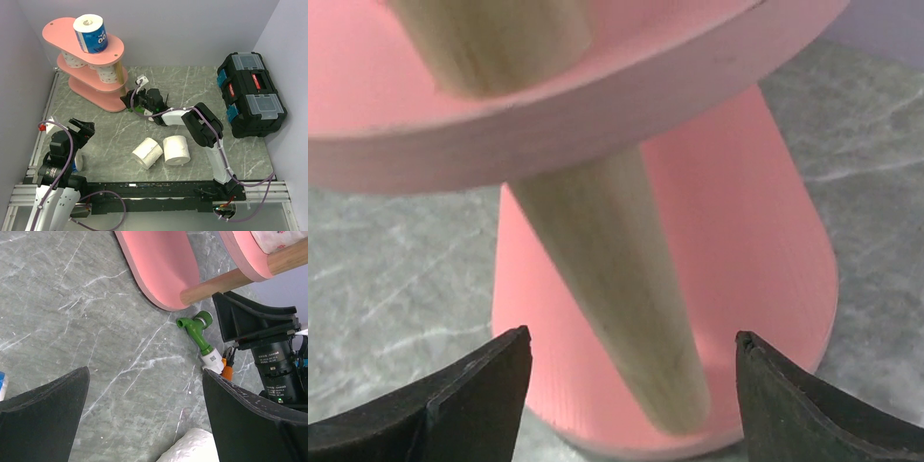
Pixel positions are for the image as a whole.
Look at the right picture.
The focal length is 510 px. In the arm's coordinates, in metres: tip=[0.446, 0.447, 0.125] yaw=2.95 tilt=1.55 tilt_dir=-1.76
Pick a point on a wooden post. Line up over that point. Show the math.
Wooden post: pixel (613, 258)
Spot straight below the gripper: (630, 341)
Gap right in the picture ≈ 0.004 m
Gap up in the picture ≈ 0.004 m
Picture right, in the arm's axes = (cos(yaw), sin(yaw)) = (cos(2.95), sin(2.95)) = (-0.982, 0.190)
Picture up, in the arm's axes = (-sin(yaw), cos(yaw)) = (-0.190, -0.982)
Move = gap right × picture right + gap up × picture up = 0.004 × (-0.982, 0.190) + 0.004 × (-0.190, -0.982) = (-0.005, -0.003) m
Target = tip + move = (0.446, 0.447) + (-0.005, -0.003) = (0.441, 0.444) m
Length of the move = √((-0.005)² + (-0.003)²) = 0.006 m
Lined up before the move (within 0.02 m)? 0.006 < 0.02, so yes
